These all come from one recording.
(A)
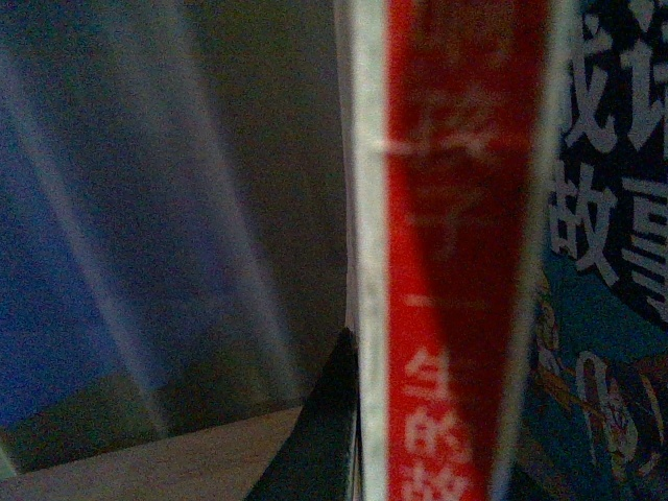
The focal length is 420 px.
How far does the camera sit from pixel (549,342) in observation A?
It's 18 centimeters away.

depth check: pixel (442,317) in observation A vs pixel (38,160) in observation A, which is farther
Pixel (38,160) in observation A is further away.

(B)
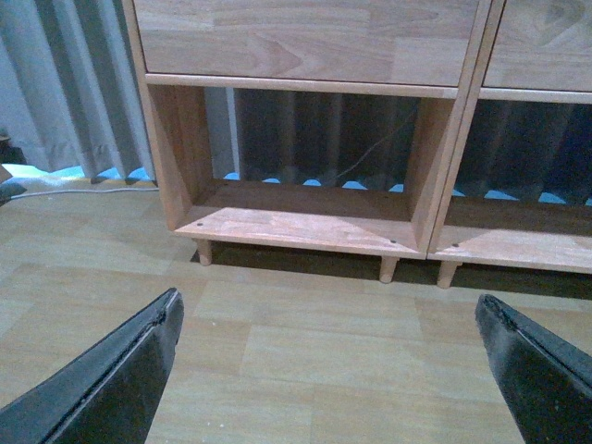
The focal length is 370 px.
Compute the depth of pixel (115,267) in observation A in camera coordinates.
It's 37 centimeters away.

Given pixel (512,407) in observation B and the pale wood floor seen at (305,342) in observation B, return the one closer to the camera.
pixel (512,407) in observation B

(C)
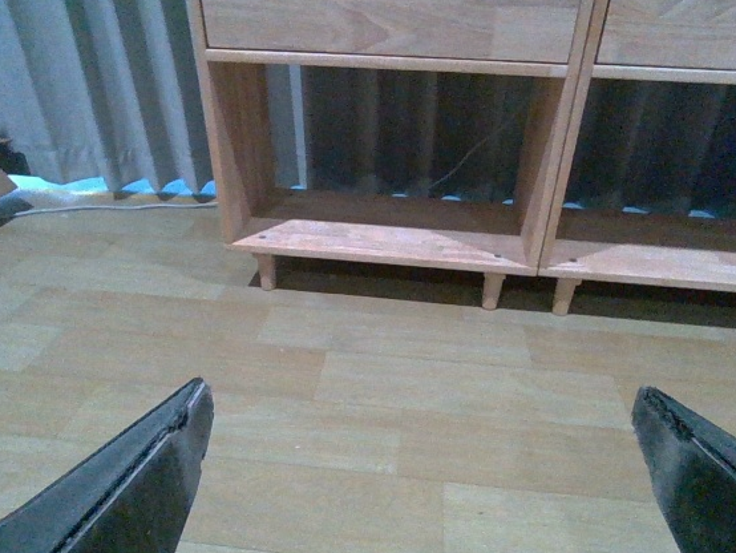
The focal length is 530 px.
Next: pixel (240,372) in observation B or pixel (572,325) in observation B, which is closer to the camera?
It looks like pixel (240,372) in observation B is nearer.

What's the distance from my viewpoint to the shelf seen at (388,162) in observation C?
Around 124 centimeters.

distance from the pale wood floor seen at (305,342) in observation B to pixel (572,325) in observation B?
They're about 60 centimeters apart.

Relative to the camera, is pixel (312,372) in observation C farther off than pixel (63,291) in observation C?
No

